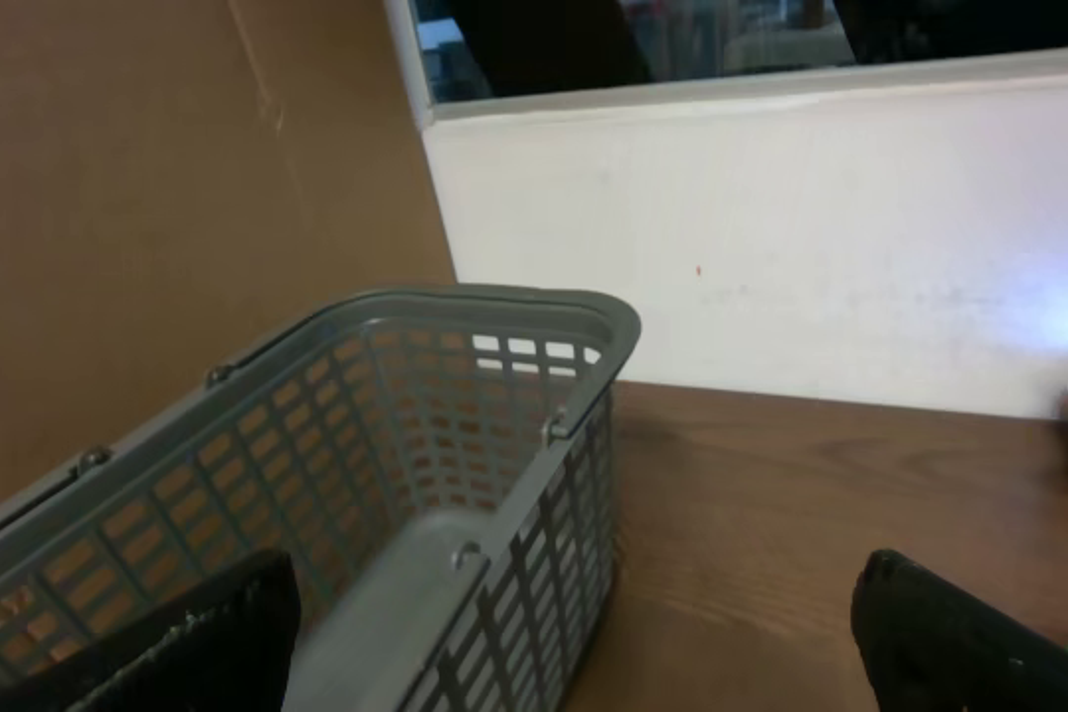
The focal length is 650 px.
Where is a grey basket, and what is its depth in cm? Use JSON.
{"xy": [388, 447], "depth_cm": 61.1}
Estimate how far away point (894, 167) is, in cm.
64.1
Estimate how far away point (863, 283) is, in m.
0.707
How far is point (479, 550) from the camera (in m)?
0.292
